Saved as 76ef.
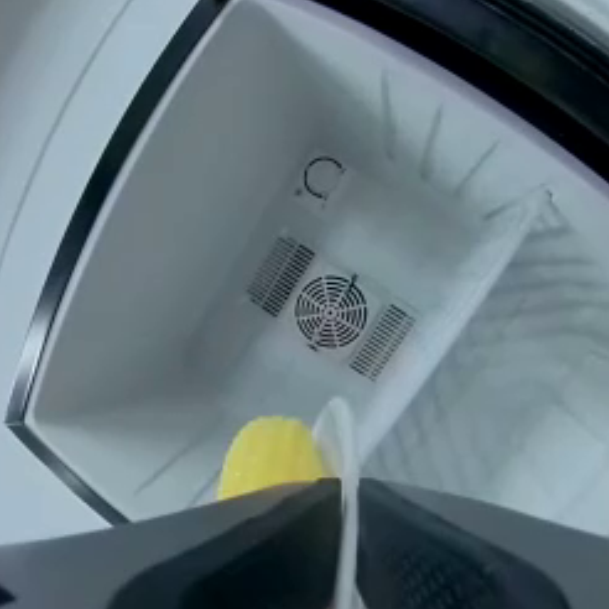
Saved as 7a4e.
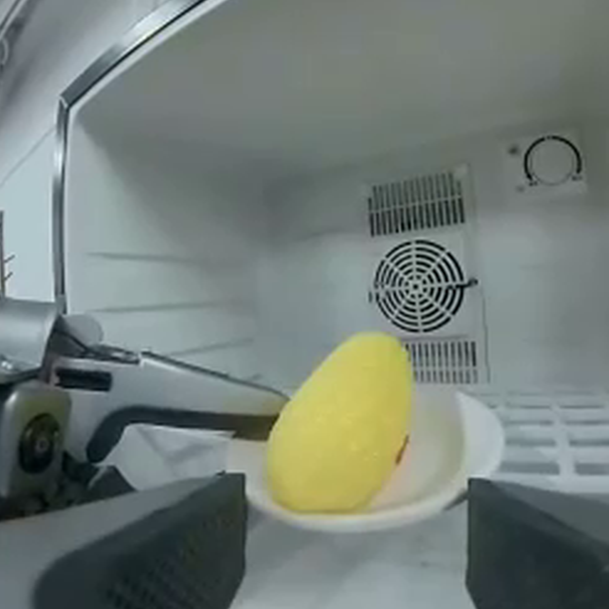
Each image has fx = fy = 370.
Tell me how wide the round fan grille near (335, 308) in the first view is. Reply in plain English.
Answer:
A gripper closing on the round fan grille near (335, 308) in the first view needs an opening of about 3.1 inches.
